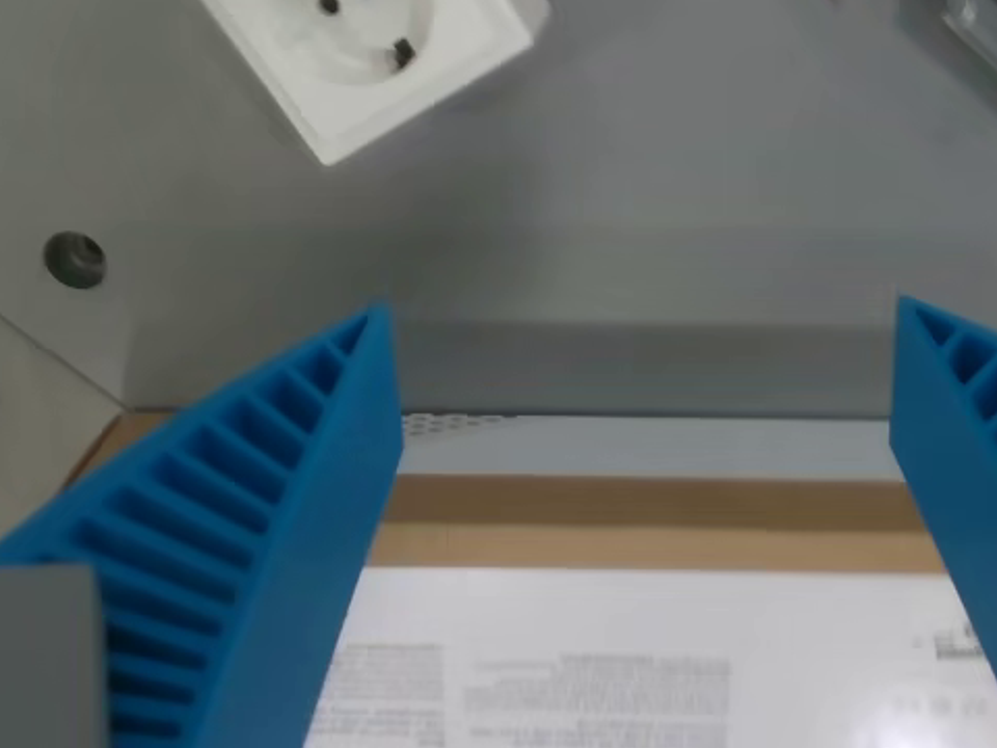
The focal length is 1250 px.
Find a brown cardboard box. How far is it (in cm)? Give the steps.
Position in the image: (524, 522)
Edges: (656, 569), (657, 479)
Span in the image = √((657 - 656)² + (569 - 479)²) = 90 px
Physical span ≈ 2.6 cm
Depth = focal length · physical span / span in the image = 1250 · 2.6 / 90 = 36.1 cm
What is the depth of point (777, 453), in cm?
36.7
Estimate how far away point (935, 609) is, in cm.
34.0
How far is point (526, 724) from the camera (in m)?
0.357
